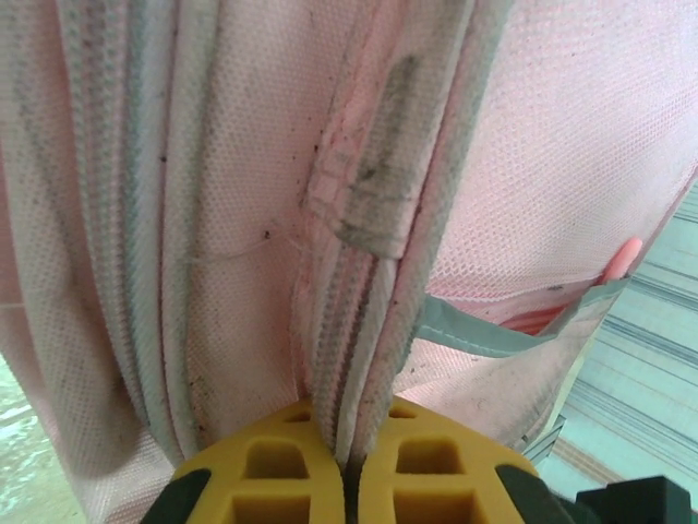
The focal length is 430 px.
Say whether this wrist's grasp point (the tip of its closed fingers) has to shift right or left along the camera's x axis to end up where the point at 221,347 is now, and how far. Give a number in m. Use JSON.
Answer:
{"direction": "left", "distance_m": 0.029}

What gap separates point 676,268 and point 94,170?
0.752 meters

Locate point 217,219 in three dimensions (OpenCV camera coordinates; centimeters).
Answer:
(-2.4, -0.8, 8.2)

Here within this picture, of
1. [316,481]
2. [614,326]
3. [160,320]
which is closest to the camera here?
[316,481]

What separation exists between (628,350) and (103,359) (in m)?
0.748

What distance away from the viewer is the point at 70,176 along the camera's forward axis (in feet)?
0.244

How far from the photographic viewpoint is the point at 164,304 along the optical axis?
0.084m

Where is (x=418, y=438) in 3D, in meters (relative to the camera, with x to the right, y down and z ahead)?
(0.012, 0.030, 0.072)

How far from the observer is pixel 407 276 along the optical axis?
0.216 feet

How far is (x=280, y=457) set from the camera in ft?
0.237

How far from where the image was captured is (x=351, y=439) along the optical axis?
7.3 centimetres

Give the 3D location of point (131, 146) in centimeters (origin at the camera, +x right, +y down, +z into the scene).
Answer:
(-3.5, -1.9, 7.0)

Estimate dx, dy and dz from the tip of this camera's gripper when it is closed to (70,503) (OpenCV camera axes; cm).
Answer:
(-8.9, 4.2, 4.1)

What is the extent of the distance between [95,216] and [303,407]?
52mm

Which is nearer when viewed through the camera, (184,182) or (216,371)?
(184,182)

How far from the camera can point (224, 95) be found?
73 mm

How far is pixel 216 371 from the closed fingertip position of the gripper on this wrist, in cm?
3.3

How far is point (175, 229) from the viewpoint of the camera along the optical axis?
7.8 cm

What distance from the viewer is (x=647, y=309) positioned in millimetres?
635

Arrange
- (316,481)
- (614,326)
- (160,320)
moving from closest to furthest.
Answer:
(316,481), (160,320), (614,326)

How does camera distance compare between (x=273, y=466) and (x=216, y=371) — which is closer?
(x=273, y=466)

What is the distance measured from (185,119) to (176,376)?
0.053 metres

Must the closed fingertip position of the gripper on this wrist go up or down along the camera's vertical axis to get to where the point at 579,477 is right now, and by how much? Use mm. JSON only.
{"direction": "down", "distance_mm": 316}

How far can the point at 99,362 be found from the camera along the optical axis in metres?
0.092

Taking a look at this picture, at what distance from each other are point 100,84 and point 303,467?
6.7cm

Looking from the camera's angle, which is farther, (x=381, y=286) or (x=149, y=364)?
(x=149, y=364)
